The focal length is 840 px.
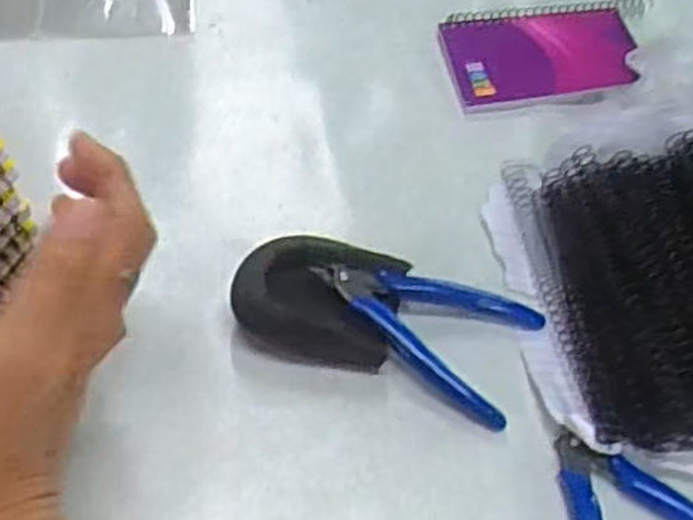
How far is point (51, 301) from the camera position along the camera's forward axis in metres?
0.292

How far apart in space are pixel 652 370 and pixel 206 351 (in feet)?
0.709

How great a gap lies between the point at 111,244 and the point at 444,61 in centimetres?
30.4

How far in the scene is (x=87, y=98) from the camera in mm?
508

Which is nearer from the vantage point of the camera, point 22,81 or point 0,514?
point 0,514

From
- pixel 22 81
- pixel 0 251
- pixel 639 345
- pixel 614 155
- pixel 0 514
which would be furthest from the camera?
pixel 22 81

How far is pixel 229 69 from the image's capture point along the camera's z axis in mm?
538

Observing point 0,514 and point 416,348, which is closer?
point 0,514

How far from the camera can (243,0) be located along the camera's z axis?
0.569 metres

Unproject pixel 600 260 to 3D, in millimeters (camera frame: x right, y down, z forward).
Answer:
(132, 0, 436)

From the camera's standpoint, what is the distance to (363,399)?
419 mm

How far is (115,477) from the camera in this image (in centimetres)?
39.3

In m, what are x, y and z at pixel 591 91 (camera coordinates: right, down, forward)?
(0.150, -0.103, 0.511)

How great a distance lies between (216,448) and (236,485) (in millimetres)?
21

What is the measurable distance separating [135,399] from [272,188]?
5.78 inches

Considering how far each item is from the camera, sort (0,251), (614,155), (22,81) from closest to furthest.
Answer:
(0,251) < (614,155) < (22,81)

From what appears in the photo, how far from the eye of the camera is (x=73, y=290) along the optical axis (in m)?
0.299

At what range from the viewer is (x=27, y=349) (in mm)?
288

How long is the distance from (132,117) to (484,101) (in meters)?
0.217

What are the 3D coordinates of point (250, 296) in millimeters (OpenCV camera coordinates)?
(-47, 18, 410)

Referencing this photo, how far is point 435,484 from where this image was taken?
398mm

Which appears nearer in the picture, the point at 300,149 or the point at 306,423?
the point at 306,423

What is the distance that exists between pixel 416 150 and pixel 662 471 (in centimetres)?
22.6
